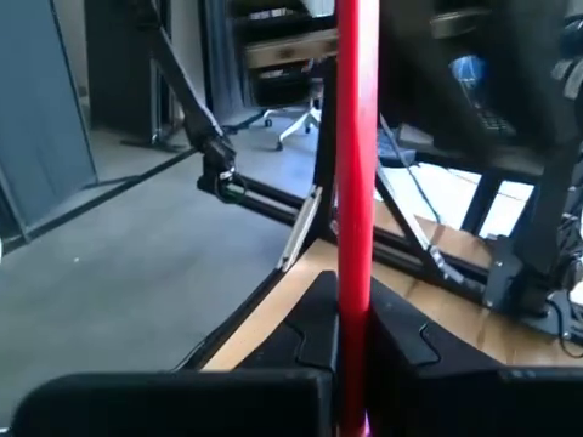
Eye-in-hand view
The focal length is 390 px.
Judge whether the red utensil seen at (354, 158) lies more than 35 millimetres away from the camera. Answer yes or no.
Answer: Yes.
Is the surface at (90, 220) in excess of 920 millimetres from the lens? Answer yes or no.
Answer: Yes.
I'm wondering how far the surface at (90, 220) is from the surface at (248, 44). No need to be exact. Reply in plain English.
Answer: That's roughly 2209 millimetres.
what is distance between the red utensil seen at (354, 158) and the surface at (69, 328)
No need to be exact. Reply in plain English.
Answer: Best guess: 1779 millimetres.
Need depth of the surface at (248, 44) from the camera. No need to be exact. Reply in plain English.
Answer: I'd estimate 171 millimetres.
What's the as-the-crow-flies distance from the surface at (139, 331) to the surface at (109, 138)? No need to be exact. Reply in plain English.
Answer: About 1826 millimetres.
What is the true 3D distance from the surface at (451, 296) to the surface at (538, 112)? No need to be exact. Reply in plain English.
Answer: Around 555 millimetres, point to point.
